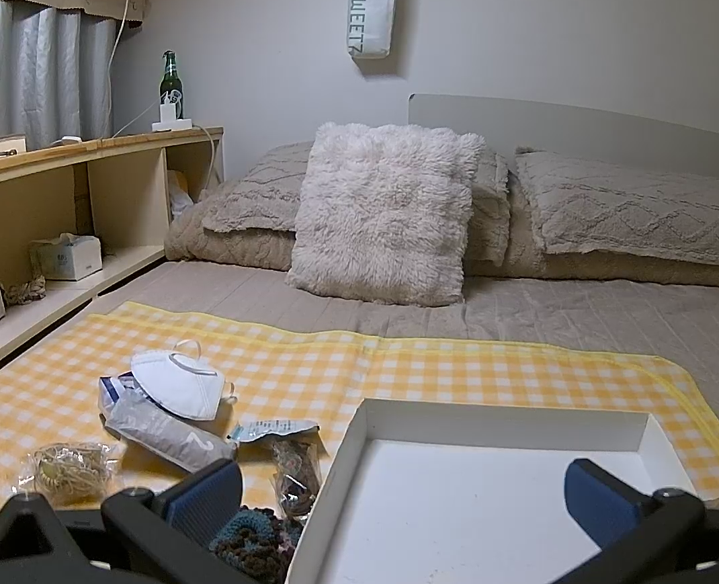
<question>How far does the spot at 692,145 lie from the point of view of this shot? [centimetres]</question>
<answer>Approximately 121.3 cm</answer>
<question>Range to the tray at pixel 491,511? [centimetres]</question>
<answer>Approximately 40.5 cm</answer>
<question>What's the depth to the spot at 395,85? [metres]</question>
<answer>Approximately 1.325 m</answer>
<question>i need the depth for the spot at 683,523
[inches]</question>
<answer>Approximately 2.5 in</answer>
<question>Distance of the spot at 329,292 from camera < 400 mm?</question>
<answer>No</answer>
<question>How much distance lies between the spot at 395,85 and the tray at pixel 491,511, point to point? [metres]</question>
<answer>Approximately 1.206 m</answer>
